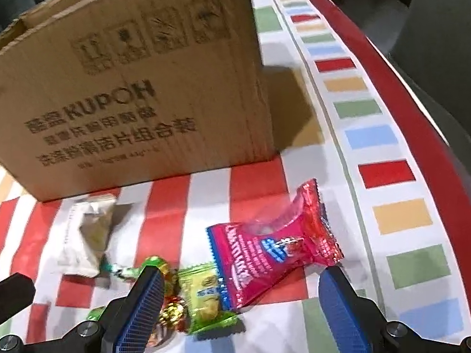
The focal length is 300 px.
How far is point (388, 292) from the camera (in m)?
0.150
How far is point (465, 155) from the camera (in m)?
0.473
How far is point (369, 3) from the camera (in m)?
2.061
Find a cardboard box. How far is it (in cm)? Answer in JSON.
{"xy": [132, 78], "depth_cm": 14.9}
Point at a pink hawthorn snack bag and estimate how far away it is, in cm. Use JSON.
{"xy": [254, 255], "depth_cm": 15.5}
